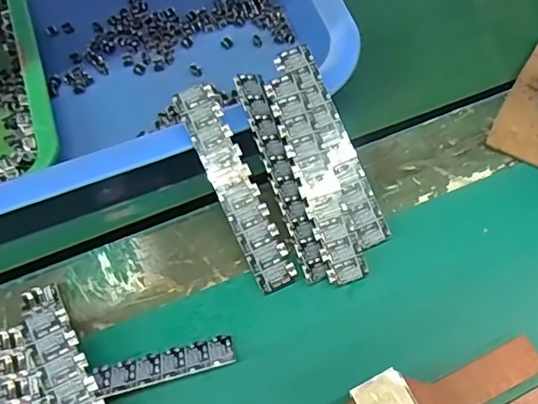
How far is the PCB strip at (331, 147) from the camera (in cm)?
27.3
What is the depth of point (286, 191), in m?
0.264
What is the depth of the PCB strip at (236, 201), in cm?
26.7
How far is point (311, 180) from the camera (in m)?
0.267
